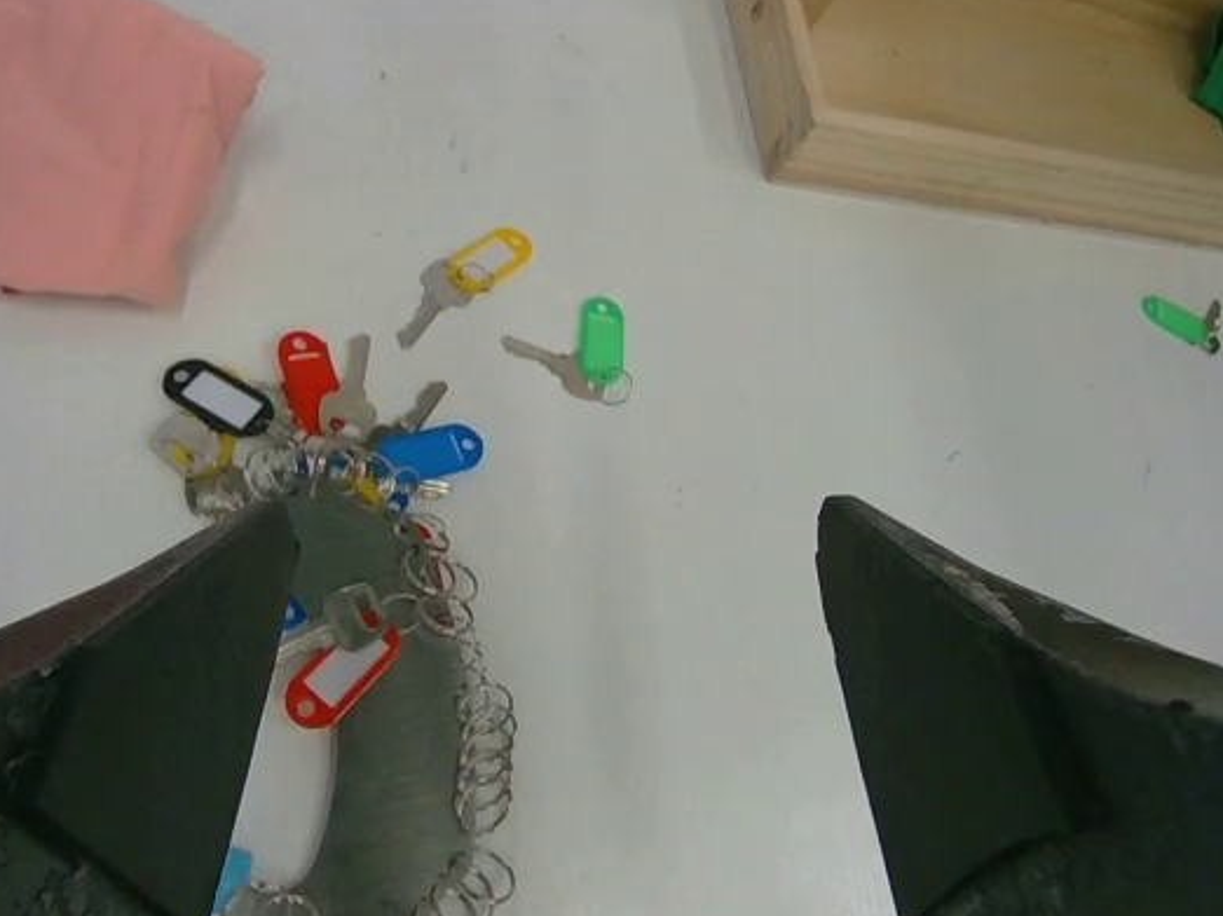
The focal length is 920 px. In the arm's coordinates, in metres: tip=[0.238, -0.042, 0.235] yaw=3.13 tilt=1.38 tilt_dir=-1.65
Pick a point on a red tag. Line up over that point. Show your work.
Red tag: at (333, 678)
Where the gripper would land: (379, 719)
Gap right in the image ≈ -0.018 m
Gap up in the image ≈ 0.012 m
Image right, in the arm's axes = (cos(yaw), sin(yaw)) = (cos(3.13), sin(3.13)) = (-1.000, 0.012)
Image up, in the arm's axes = (-sin(yaw), cos(yaw)) = (-0.012, -1.000)
Move = gap right · image right + gap up · image up = -0.018 · (-1.000, 0.012) + 0.012 · (-0.012, -1.000) = (0.018, -0.012) m
Goal = tip + move = (0.238, -0.042) + (0.018, -0.012) = (0.256, -0.054) m
Length of the move = √(0.018² + (-0.012)²) = 0.022 m
Lined up already (within 0.02 m)? 0.022 ≥ 0.02, so no
